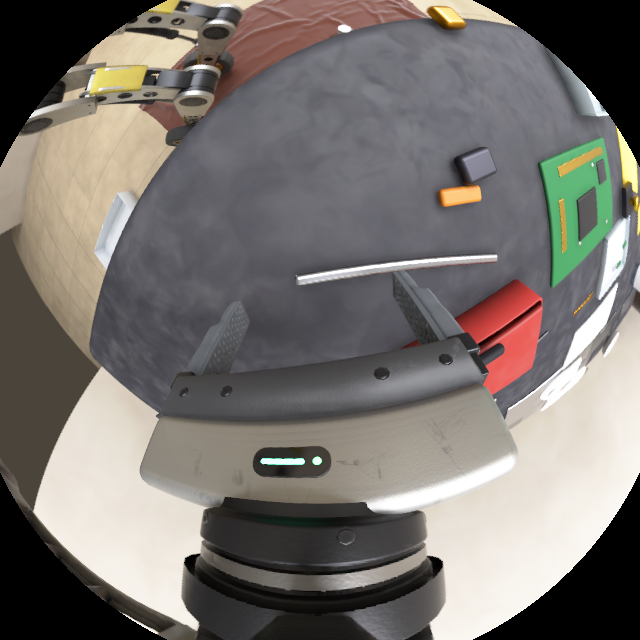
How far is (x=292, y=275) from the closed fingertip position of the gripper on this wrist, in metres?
0.053

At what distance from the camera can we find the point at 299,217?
0.162 metres

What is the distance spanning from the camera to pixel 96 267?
859 mm

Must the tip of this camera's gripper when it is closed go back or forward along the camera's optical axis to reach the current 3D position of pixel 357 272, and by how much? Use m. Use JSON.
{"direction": "forward", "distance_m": 0.031}

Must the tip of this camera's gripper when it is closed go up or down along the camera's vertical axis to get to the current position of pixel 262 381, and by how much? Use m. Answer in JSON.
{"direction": "down", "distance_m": 0.036}

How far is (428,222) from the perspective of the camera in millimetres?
161

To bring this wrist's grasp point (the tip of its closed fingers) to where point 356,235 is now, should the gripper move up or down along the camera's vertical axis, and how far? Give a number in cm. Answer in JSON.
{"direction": "up", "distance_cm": 5.6}

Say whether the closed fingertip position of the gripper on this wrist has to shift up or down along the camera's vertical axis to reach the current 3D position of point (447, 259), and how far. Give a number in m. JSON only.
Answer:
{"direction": "up", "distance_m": 0.041}

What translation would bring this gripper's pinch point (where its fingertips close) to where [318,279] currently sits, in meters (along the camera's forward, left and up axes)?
(0.035, -0.001, 0.020)

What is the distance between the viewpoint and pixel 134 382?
12.17 inches

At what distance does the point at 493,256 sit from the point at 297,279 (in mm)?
207

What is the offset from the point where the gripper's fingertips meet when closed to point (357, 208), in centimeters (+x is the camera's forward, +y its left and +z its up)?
(0.6, -3.4, 7.5)

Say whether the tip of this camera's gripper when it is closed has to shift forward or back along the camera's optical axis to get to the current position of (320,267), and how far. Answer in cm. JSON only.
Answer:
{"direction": "forward", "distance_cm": 3.7}

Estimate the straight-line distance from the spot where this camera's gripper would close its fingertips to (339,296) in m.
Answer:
0.059

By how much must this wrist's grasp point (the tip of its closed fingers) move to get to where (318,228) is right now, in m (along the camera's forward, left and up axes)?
(0.016, -0.001, 0.060)

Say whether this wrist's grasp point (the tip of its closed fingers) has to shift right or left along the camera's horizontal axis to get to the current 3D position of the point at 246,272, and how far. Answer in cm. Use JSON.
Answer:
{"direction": "left", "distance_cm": 6.7}

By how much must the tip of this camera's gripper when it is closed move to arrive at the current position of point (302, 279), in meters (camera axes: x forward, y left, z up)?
(0.035, 0.013, 0.020)

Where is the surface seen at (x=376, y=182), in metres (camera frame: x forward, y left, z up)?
(0.144, -0.046, 0.111)
